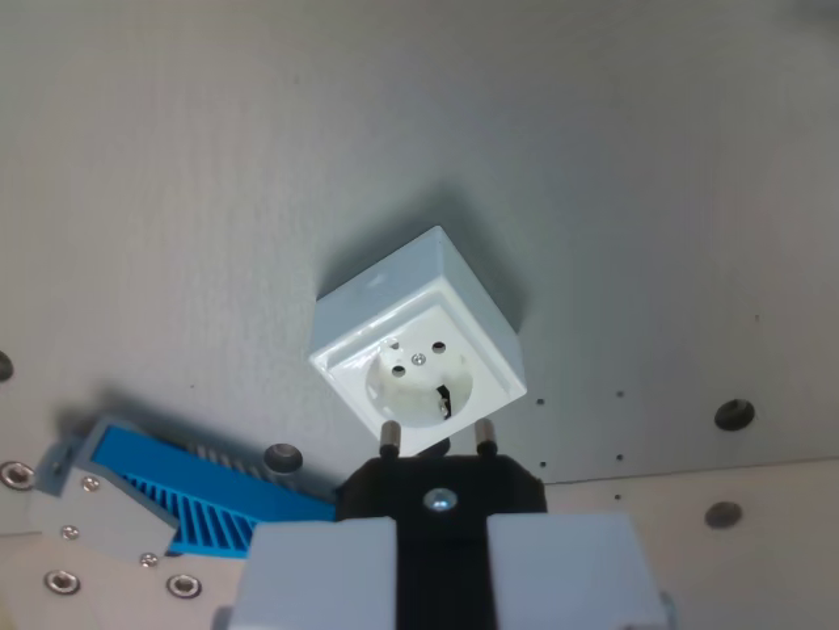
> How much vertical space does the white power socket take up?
approx. 50mm
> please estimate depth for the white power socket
approx. 294mm
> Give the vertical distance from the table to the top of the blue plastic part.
approx. 36mm
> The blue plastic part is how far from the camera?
approx. 357mm
